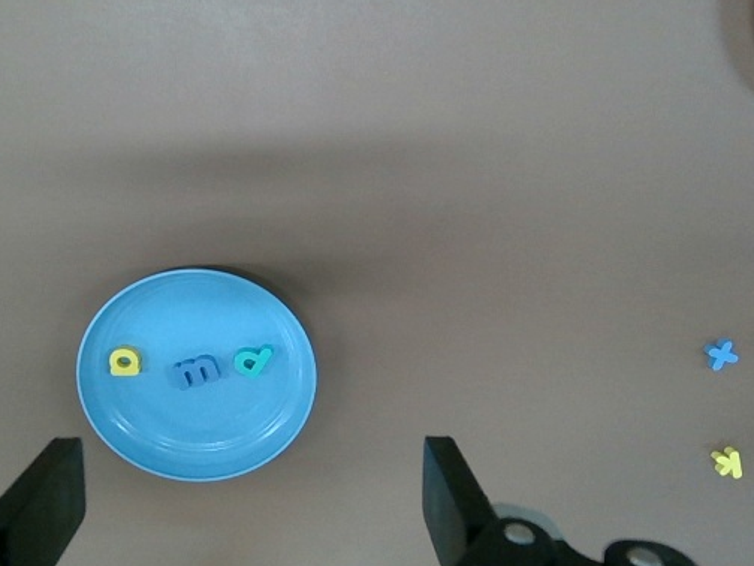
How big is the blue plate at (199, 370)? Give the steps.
Real span ≈ 19.6 cm
Opposite edges: (78, 365), (314, 384)
Apparent span = sqrt((314 - 78)^2 + (384 - 365)^2) = 237 px
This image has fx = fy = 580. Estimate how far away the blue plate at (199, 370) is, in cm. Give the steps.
Distance = focal length * real span / apparent span = 580 * 19.6 / 237 = 48.0 cm
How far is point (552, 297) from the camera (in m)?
0.50
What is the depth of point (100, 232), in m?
0.47
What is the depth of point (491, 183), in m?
0.47
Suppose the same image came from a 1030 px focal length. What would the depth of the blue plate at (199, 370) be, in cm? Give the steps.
Distance = focal length * real span / apparent span = 1030 * 19.6 / 237 = 85.2 cm
